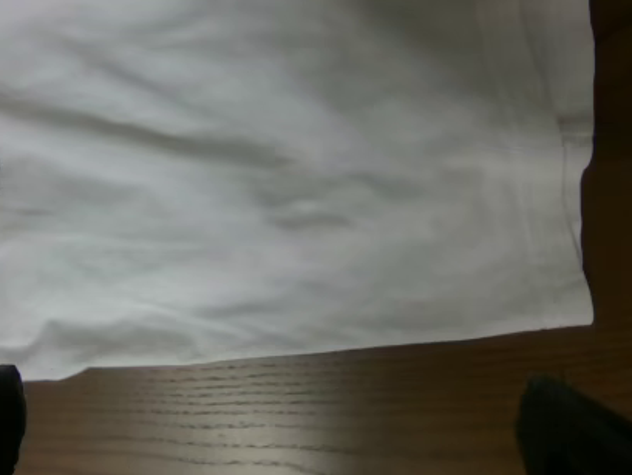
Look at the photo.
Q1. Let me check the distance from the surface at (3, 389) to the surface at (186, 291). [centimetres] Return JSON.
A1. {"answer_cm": 16.8}

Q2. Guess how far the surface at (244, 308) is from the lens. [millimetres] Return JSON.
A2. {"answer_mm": 252}

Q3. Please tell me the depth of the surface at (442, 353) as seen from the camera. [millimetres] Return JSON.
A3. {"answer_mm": 252}

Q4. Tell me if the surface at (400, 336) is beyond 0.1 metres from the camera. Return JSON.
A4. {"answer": true}

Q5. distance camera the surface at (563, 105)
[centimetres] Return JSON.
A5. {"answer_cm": 23.6}

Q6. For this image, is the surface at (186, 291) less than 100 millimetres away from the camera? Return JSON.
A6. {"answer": false}

